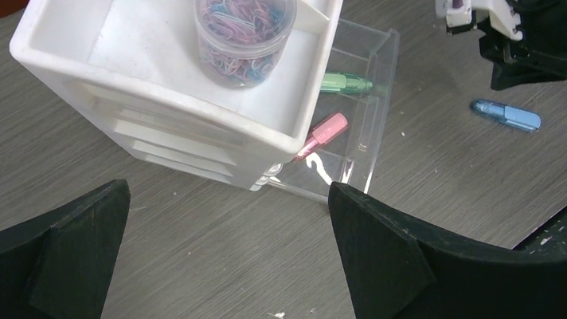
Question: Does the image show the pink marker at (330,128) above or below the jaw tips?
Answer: In the image, the pink marker at (330,128) is above the jaw tips.

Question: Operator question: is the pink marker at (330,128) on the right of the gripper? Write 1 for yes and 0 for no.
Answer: 1

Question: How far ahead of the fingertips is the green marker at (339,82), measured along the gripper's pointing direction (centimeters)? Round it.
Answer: Roughly 26 centimeters.

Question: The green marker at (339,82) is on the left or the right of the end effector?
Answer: The green marker at (339,82)? right.

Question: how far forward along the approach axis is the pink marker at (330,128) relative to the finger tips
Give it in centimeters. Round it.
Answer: Something like 21 centimeters.

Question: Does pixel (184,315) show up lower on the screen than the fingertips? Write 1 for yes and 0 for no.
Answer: 1.

